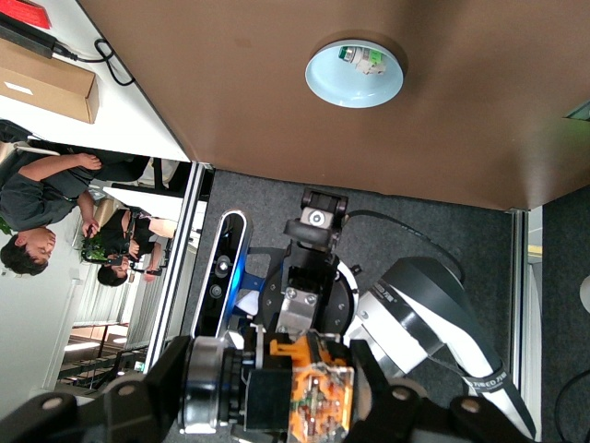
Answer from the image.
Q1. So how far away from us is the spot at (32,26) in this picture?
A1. 27 inches, roughly.

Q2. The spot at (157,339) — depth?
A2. Roughly 44 inches.

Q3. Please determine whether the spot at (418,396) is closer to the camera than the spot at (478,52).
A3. yep

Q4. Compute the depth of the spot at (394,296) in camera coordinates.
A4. It's roughly 16 inches from the lens.

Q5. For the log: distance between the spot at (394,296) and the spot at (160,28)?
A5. Close to 24 inches.

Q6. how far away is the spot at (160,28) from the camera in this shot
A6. Maybe 25 inches.

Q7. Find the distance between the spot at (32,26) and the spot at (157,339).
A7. The distance is about 34 inches.

